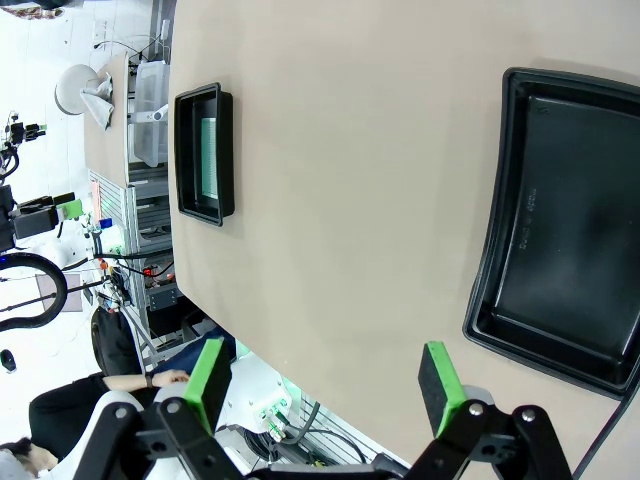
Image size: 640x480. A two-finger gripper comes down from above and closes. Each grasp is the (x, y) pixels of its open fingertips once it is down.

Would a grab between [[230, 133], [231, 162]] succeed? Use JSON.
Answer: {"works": false, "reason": "too_narrow"}

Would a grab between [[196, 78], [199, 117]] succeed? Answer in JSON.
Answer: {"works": true}

